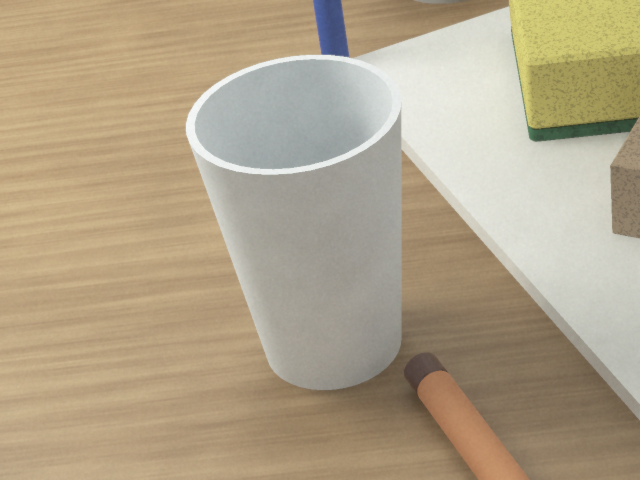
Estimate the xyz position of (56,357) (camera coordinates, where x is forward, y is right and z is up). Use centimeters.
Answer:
(61.6, -10.3, -4.6)

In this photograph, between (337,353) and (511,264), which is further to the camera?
(511,264)

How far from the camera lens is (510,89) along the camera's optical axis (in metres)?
0.710

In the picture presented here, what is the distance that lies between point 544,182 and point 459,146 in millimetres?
47

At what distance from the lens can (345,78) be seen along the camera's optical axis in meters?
0.562

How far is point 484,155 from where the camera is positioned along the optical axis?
671mm

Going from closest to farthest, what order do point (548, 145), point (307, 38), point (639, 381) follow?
point (639, 381) → point (548, 145) → point (307, 38)

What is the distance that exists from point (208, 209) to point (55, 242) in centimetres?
6.7

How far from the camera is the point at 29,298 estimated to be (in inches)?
25.52

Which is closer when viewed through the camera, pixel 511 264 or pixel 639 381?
pixel 639 381

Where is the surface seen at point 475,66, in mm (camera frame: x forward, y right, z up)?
(730, 72, 80)

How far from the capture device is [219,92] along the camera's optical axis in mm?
556

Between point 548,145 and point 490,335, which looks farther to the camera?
point 548,145

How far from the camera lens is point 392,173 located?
534 millimetres

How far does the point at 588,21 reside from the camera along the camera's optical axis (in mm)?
668

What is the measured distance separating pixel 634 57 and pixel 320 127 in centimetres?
15.1

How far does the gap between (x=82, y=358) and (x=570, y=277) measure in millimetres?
190

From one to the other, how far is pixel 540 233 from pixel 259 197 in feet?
0.495

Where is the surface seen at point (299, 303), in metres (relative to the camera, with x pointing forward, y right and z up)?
(0.549, -0.007, -0.022)

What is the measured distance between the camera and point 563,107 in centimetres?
66.2

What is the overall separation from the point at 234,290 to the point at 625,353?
0.530 ft

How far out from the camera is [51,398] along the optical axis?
0.597 meters

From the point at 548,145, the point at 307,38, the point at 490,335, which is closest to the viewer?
the point at 490,335
